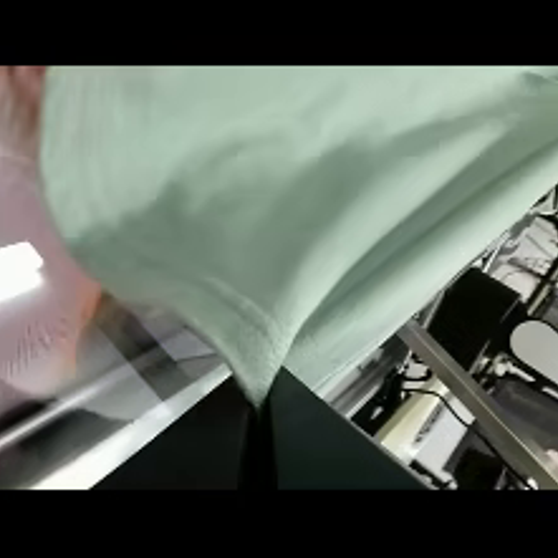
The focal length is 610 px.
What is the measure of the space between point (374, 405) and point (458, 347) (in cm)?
13.2

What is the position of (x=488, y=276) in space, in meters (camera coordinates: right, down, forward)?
(0.265, -0.003, 0.778)

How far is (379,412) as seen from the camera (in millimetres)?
815

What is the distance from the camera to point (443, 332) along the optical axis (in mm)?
769

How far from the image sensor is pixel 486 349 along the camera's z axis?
0.74 m

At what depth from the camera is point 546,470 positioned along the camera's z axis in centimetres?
52.7

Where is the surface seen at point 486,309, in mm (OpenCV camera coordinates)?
(250, 37, 741)

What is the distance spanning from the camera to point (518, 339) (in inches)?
28.72

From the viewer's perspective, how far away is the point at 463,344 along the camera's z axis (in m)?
0.75

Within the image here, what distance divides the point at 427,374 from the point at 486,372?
8.4cm

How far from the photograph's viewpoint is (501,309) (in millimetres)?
736

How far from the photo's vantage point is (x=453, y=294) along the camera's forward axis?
2.487ft

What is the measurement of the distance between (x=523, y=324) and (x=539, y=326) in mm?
17

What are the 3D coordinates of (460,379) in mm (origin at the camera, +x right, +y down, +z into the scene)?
(175, 98, 590)

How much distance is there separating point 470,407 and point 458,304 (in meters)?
0.20

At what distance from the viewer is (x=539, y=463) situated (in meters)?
0.53
